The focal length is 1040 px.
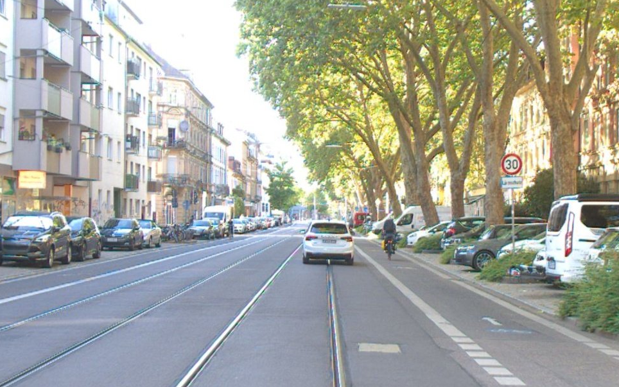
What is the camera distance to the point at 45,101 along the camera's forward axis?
50.5 meters

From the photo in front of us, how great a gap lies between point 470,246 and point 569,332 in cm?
1767

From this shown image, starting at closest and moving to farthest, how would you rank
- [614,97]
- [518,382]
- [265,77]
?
[518,382] < [614,97] < [265,77]

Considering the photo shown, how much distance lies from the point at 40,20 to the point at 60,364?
42.0 metres

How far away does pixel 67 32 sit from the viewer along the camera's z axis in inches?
2172

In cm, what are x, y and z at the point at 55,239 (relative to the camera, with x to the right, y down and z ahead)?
(-810, 139, 3341)

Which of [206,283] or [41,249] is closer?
[206,283]

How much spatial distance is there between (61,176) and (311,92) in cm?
2281

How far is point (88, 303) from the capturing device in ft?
59.4

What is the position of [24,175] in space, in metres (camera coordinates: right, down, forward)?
(-13.92, -0.83, 51.20)

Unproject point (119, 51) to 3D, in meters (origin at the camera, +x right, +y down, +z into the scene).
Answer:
(-13.74, -9.79, 75.91)

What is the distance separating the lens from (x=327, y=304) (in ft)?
59.7

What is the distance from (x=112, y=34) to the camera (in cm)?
7280

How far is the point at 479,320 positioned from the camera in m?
16.1

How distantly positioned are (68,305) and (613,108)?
1881 inches

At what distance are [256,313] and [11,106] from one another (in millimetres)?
36709

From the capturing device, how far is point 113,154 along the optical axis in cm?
7337

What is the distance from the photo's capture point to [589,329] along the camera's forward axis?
15367 millimetres

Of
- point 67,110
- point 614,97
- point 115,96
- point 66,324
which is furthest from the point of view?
point 115,96

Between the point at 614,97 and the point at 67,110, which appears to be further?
the point at 614,97

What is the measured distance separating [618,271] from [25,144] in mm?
39565

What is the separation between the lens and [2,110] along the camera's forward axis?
49.0 meters
